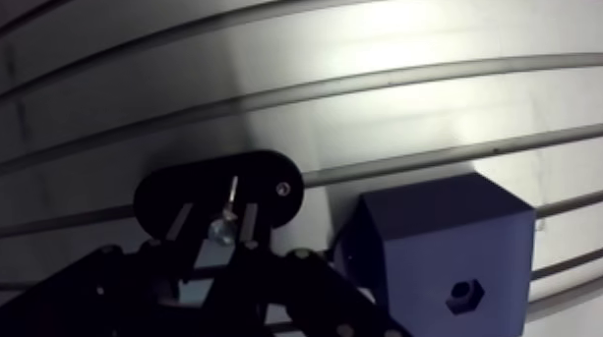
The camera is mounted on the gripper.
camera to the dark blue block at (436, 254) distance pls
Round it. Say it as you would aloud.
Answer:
Six inches.
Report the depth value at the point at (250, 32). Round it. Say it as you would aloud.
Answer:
Eight inches.
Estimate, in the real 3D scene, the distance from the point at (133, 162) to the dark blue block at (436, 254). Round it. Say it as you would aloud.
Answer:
Seven inches.
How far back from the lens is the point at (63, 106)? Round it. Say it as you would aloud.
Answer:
Eight inches.
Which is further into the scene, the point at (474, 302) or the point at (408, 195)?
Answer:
The point at (408, 195).
